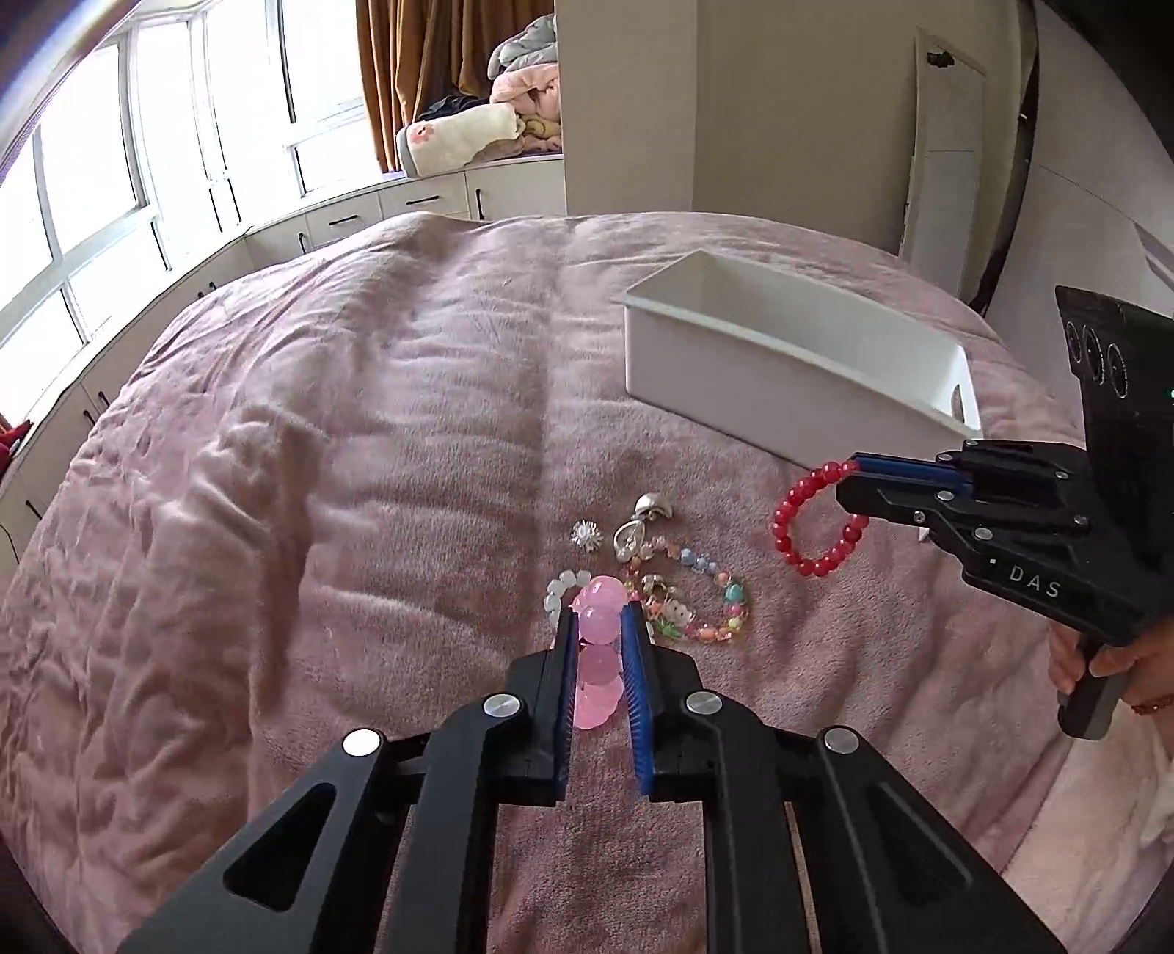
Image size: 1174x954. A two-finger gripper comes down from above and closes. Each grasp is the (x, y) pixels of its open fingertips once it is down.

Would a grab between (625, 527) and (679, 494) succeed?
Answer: No

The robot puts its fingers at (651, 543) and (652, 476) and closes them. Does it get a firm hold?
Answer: Yes

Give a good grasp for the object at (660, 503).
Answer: [[652, 489], [657, 527]]

